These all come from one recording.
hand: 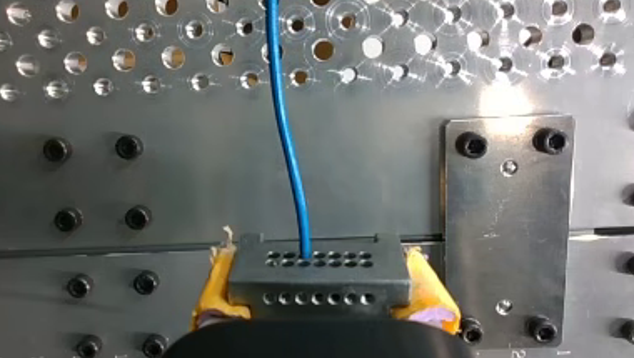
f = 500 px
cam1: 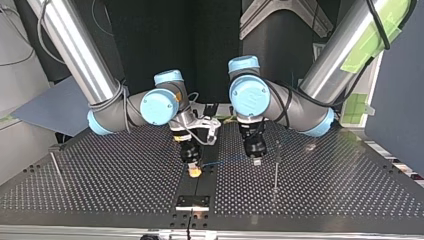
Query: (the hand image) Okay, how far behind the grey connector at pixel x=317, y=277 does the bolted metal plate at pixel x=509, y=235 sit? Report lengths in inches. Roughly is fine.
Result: ~4 inches
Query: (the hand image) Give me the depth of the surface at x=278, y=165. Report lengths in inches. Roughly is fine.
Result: ~8 inches
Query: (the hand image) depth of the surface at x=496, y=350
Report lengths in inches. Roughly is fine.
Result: ~9 inches
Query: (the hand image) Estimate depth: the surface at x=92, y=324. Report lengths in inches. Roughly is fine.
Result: ~9 inches
